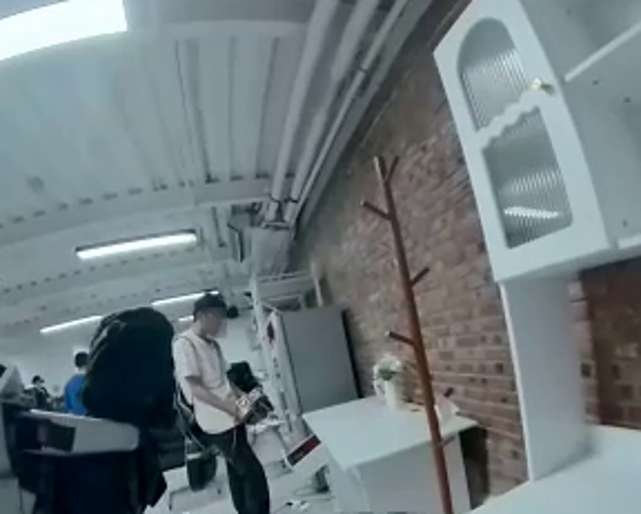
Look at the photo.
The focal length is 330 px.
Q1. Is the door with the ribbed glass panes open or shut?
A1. The door with the ribbed glass looks shut.

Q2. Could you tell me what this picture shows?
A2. It shows a tilted view of an indoor workspace with a brick wall, white furniture, a wooden coat stand, and a person in a cap holding something.

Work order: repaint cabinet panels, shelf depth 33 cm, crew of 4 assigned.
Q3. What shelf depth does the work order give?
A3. The work order gives a shelf depth of 33 cm.

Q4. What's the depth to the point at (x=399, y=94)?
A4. approximately 1.68 metres

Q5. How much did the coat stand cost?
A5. I can't tell from a photo.

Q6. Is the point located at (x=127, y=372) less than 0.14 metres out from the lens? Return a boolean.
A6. false

